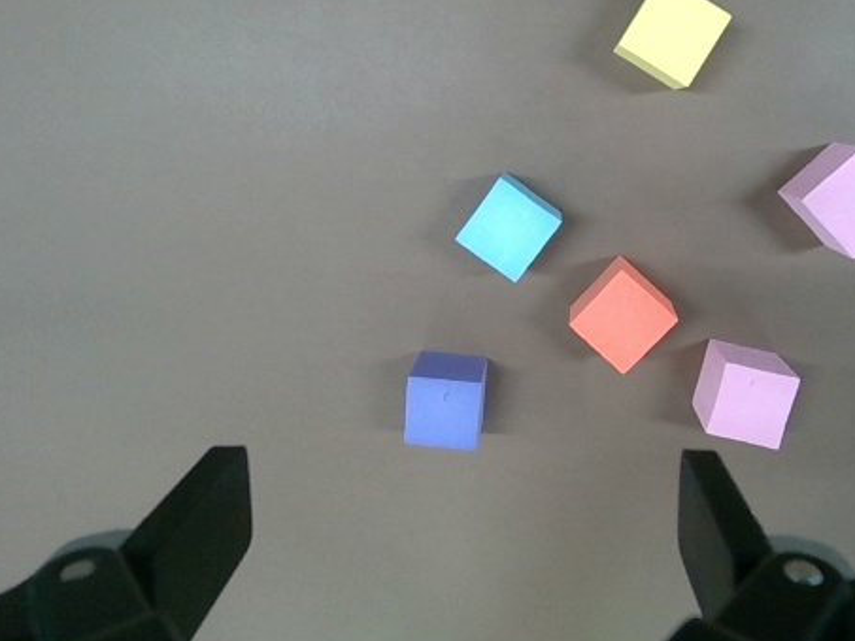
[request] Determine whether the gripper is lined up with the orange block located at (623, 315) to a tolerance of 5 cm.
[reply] no
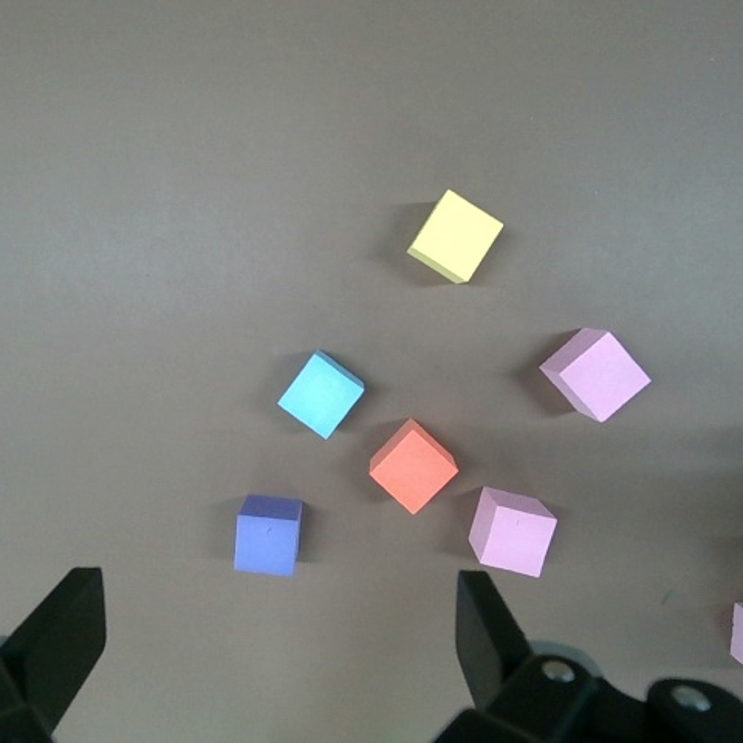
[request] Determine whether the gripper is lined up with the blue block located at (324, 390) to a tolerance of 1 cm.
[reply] no
